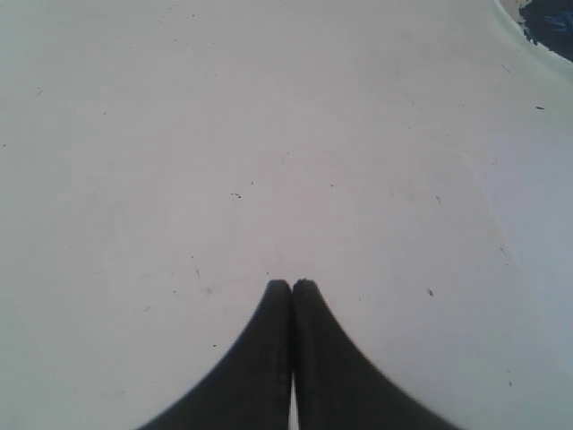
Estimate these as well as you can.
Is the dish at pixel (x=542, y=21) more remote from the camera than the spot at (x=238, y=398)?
yes
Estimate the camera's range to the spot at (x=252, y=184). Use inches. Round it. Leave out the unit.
13
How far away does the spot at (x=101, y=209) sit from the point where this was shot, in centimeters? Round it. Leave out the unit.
31
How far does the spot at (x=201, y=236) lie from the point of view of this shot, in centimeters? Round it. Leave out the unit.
29
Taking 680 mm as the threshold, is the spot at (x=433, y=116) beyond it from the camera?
no
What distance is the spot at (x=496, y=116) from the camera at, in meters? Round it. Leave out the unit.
0.37
